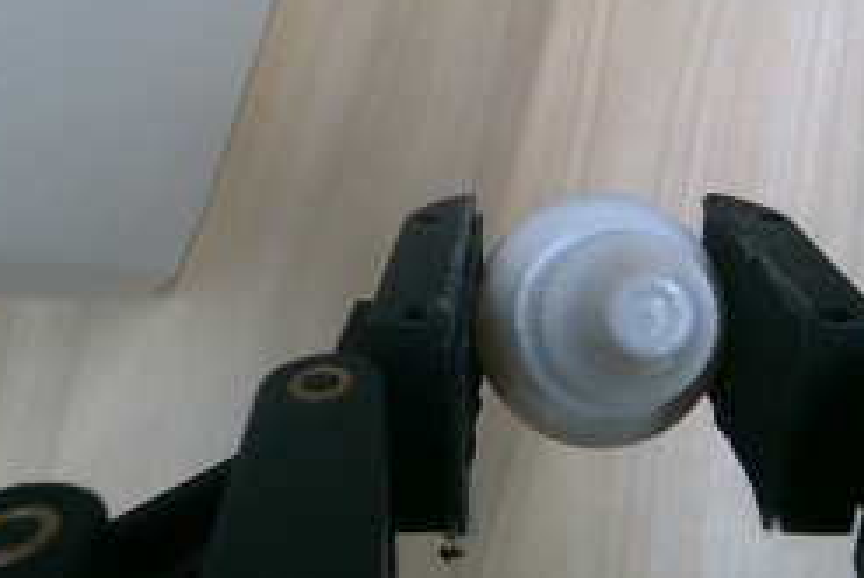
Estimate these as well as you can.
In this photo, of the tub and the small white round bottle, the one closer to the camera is the small white round bottle.
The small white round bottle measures 1 inch across.
